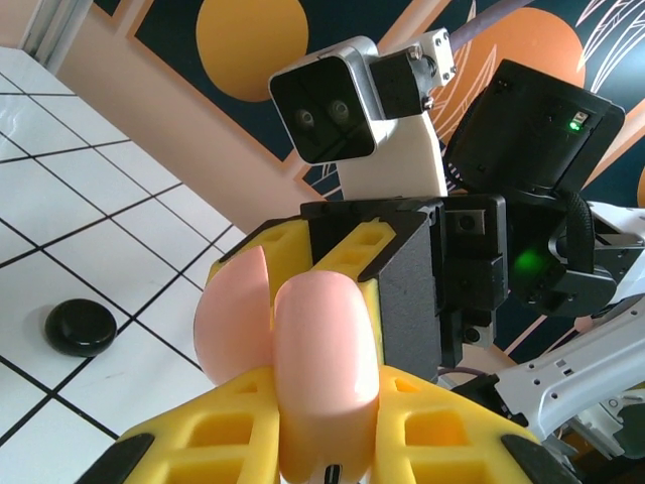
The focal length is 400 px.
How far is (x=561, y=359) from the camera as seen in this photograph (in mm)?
388

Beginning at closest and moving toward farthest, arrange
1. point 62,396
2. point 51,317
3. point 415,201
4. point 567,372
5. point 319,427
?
point 319,427
point 415,201
point 62,396
point 51,317
point 567,372

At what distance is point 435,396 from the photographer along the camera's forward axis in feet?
0.24

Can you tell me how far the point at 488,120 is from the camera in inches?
7.83

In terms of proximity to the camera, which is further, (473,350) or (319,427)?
(473,350)

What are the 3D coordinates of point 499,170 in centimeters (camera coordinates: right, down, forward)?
(9.0, -3.7, 19.9)

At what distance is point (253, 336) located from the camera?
98mm

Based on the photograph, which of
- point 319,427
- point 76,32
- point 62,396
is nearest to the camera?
point 319,427

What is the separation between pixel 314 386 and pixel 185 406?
0.02 metres

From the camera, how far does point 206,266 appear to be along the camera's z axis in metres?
0.50

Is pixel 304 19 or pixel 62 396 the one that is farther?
pixel 304 19

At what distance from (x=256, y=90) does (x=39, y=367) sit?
1.642 feet

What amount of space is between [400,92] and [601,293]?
0.18 meters

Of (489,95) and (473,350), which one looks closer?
(489,95)

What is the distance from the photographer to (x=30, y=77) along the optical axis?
541 mm

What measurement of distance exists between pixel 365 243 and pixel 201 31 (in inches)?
24.40

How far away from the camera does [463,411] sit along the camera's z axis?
0.225ft

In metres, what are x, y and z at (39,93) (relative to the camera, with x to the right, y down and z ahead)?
(-0.375, -0.202, 0.528)

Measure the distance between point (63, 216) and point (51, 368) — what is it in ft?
0.58

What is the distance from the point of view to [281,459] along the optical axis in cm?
7.2

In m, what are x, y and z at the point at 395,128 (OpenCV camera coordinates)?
(0.030, -0.046, 0.158)

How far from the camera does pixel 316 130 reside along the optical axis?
0.16 m
